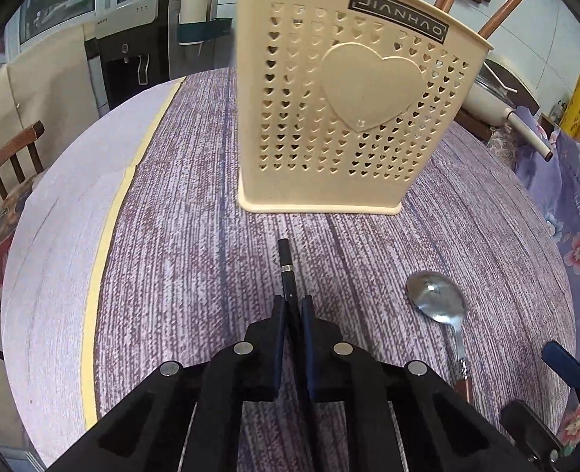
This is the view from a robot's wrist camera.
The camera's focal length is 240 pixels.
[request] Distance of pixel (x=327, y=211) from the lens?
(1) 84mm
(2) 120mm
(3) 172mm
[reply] (3) 172mm
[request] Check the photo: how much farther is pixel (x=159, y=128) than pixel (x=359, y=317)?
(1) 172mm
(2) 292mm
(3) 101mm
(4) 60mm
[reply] (3) 101mm
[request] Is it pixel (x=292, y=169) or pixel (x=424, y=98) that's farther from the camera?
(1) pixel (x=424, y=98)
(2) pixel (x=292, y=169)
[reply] (2) pixel (x=292, y=169)
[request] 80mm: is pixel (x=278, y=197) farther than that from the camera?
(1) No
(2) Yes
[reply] (2) Yes
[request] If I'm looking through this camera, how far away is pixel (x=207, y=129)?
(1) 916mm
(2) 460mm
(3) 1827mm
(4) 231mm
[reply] (4) 231mm
